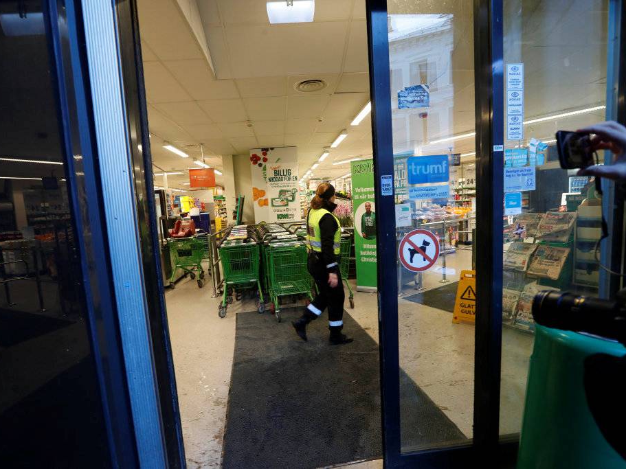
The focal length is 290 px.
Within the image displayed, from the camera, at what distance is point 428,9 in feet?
5.58

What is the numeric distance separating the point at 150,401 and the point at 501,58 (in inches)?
91.4

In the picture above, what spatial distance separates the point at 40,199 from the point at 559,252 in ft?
8.45

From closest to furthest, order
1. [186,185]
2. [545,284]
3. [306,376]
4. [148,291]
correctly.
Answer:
[148,291], [545,284], [306,376], [186,185]

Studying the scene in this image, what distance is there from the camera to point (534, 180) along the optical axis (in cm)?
171

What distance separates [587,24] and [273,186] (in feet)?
29.1

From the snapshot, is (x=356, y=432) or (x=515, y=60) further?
(x=356, y=432)

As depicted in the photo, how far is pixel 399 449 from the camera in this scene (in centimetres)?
171

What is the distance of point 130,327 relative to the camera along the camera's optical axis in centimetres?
117

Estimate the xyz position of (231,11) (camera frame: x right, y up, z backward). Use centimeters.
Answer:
(-86, 234, -303)

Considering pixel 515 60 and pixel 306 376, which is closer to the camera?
pixel 515 60

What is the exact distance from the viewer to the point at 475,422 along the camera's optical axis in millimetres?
1774

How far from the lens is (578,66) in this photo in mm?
1711

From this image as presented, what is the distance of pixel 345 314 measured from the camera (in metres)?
4.38

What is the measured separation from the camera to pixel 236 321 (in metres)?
4.28

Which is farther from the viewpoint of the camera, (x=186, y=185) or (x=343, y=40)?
(x=186, y=185)

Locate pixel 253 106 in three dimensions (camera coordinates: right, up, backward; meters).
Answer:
(-1.15, 2.45, -5.58)

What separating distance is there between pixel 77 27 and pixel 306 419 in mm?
2627

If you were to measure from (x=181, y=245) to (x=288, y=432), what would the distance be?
5.05 metres

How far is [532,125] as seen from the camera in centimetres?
168

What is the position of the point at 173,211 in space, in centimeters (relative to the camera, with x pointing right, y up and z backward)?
(-725, 121, -1484)

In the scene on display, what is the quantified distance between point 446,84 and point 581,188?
3.11 feet

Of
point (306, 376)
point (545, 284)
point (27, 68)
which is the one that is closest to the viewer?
point (27, 68)
